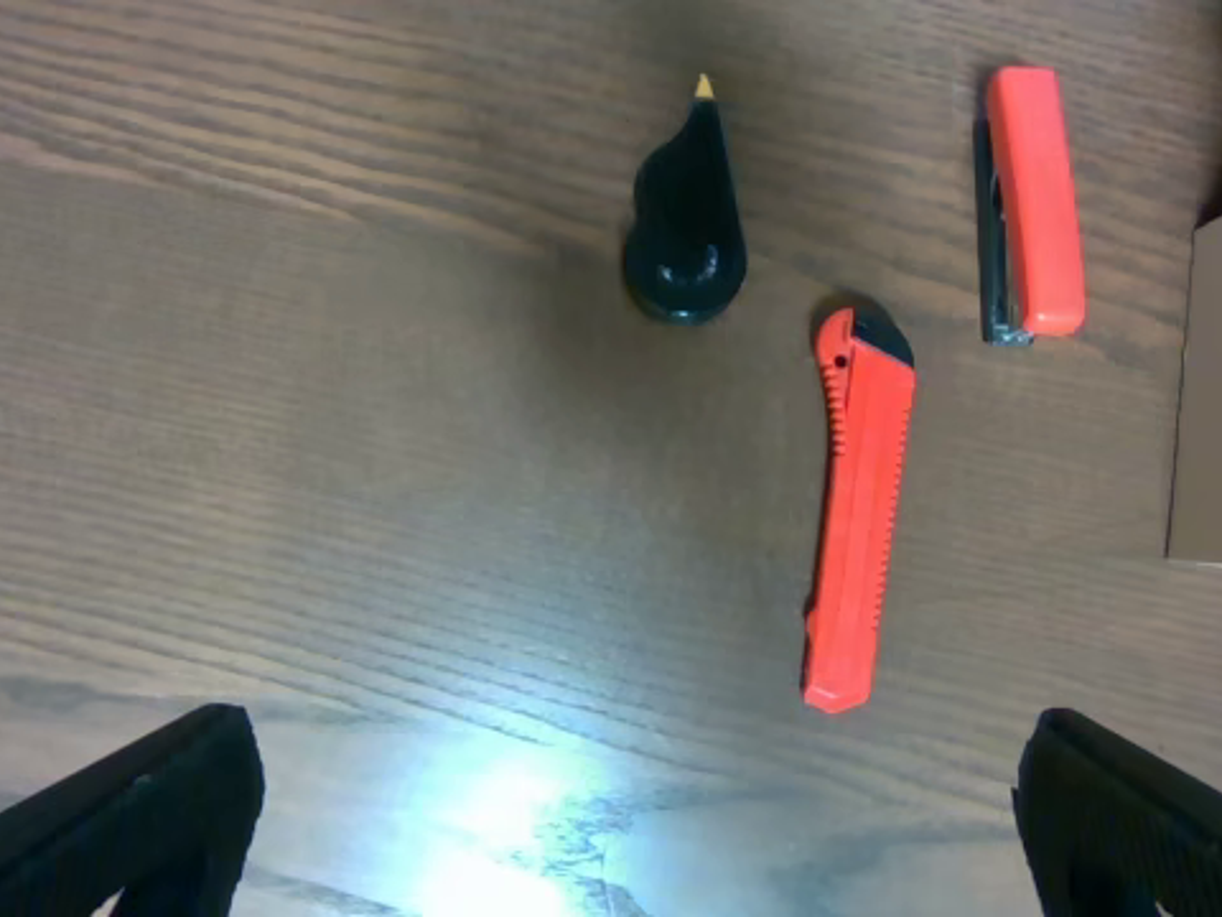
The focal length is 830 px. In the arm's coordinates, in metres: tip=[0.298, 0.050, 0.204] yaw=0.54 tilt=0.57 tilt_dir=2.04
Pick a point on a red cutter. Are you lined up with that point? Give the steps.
Red cutter: at (861, 347)
Spot straight below the gripper: (602, 611)
Gap right in the picture: about 0.094 m
Gap up in the picture: about 0.099 m
Picture right, in the arm's axes = (cos(yaw), sin(yaw)) = (cos(0.54), sin(0.54)) = (0.858, 0.514)
Picture up, in the arm's axes = (-sin(yaw), cos(yaw)) = (-0.514, 0.858)
Move = gap right * picture right + gap up * picture up = 0.094 * (0.858, 0.514) + 0.099 * (-0.514, 0.858) = (0.030, 0.133) m
Goal = tip + move = (0.298, 0.050) + (0.030, 0.133) = (0.328, 0.183) m
Distance to move = sqrt(0.030^2 + 0.133^2) = 0.136 m
Lined up (within 0.02 m)? 0.136 >= 0.02, so no
